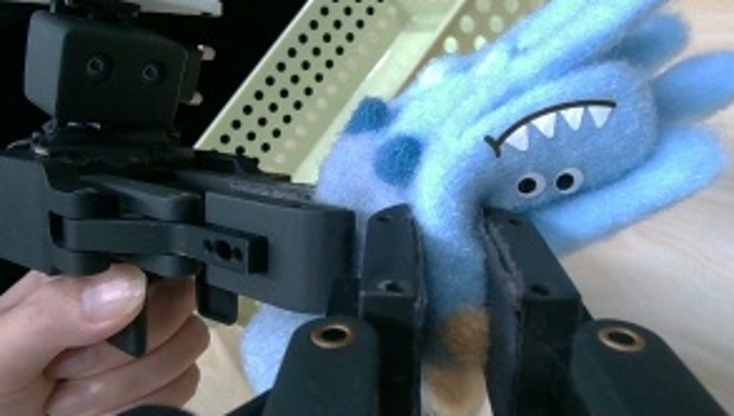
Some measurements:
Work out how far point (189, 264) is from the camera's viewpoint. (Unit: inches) I'd say 5.7 inches.
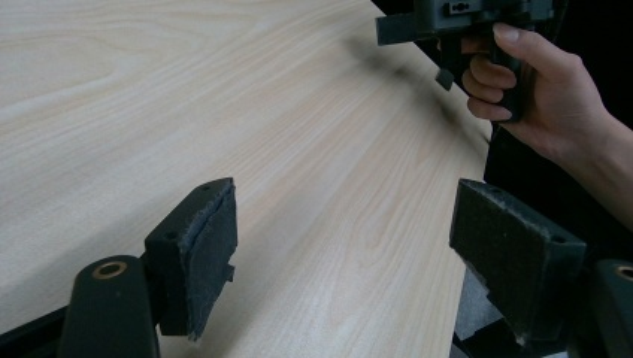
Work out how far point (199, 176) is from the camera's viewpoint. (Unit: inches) I'd say 6.1 inches.
